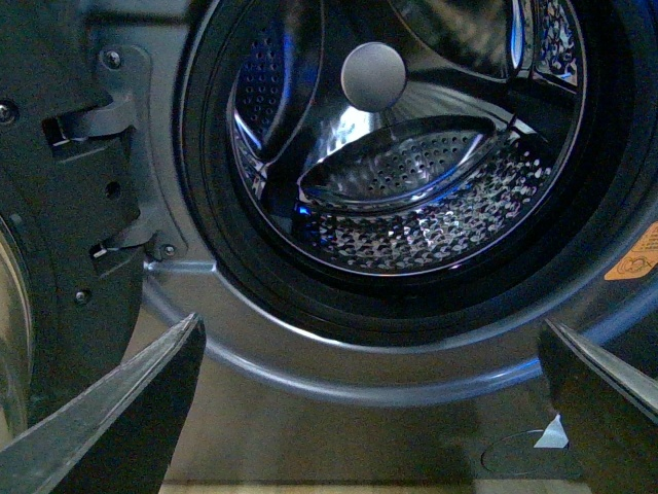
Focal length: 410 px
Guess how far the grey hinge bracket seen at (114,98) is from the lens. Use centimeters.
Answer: 26.9 cm
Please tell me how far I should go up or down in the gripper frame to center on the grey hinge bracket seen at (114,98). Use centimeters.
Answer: up: 2.1 cm
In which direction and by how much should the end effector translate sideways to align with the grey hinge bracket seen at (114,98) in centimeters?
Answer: left: 15.1 cm
